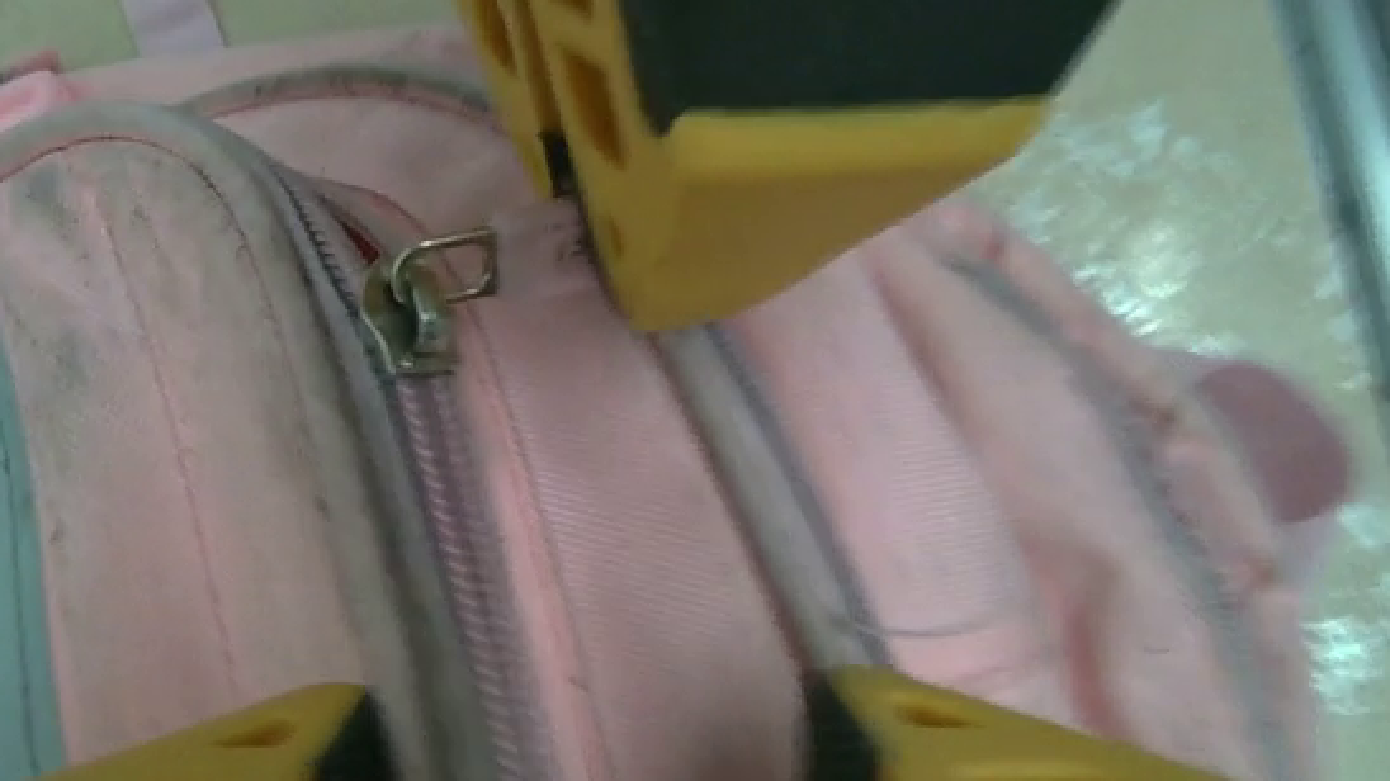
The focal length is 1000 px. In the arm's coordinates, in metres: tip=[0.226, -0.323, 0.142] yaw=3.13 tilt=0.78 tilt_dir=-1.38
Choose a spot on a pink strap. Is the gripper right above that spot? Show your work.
Pink strap: at (168, 16)
Going straight down, the gripper lands at: (719, 694)
Gap right in the picture ≈ -0.156 m
Gap up in the picture ≈ 0.194 m
Picture right, in the arm's axes = (cos(yaw), sin(yaw)) = (cos(3.13), sin(3.13)) = (-1.000, 0.012)
Picture up, in the arm's axes = (-sin(yaw), cos(yaw)) = (-0.012, -1.000)
Move = gap right · picture right + gap up · picture up = -0.156 · (-1.000, 0.012) + 0.194 · (-0.012, -1.000) = (0.154, -0.196) m
New position = tip + move = (0.226, -0.323) + (0.154, -0.196) = (0.380, -0.519) m
Length of the move = √(0.154² + (-0.196)²) = 0.249 m
Lined up (within 0.02 m)? 0.249 ≥ 0.02, so no
